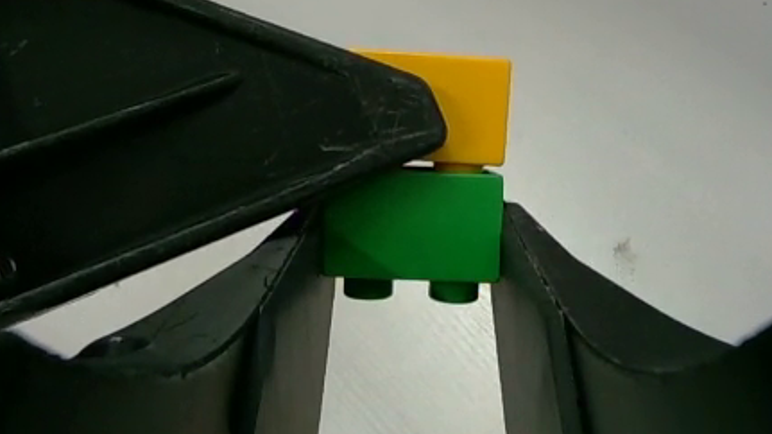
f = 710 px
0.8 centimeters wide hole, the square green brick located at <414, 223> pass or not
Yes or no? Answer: No
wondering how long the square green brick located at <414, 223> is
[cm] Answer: 3.2 centimeters
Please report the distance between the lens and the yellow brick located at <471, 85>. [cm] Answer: 12.6 centimeters
